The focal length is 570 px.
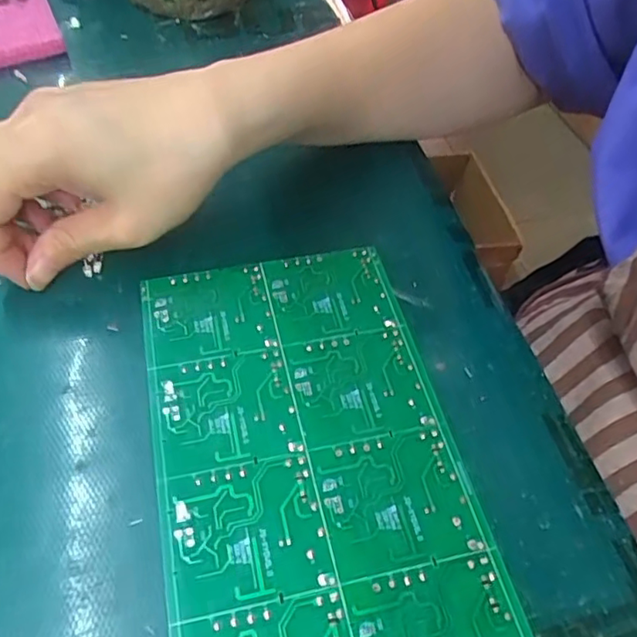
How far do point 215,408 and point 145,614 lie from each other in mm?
72

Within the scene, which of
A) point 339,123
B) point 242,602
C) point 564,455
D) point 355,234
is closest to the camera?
point 242,602

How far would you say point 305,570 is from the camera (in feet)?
0.608

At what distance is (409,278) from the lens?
27.2 centimetres

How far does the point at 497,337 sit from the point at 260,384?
4.28 inches

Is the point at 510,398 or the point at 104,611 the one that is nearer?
the point at 104,611

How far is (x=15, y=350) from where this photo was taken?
0.234 m

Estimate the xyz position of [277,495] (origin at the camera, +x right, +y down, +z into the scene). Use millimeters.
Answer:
(-15, 62, 199)

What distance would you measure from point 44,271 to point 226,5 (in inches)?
9.81

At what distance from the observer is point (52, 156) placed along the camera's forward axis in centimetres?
21.3

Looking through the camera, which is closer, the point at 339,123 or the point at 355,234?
the point at 339,123

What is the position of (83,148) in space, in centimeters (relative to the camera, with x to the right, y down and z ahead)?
(-9.2, -6.6, 21.7)

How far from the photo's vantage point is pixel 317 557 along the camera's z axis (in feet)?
0.617

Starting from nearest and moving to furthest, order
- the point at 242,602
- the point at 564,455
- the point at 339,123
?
the point at 242,602
the point at 564,455
the point at 339,123

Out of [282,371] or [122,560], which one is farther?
[282,371]

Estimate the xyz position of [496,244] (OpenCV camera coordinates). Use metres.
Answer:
(0.278, -0.117, 0.908)

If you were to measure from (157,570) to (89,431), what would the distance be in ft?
0.199

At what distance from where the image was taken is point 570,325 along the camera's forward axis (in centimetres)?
29.8

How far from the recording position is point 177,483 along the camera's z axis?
0.655ft

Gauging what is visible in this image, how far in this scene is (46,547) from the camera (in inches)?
7.48

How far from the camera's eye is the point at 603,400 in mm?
276

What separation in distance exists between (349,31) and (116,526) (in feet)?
0.831

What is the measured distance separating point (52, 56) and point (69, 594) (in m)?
0.316
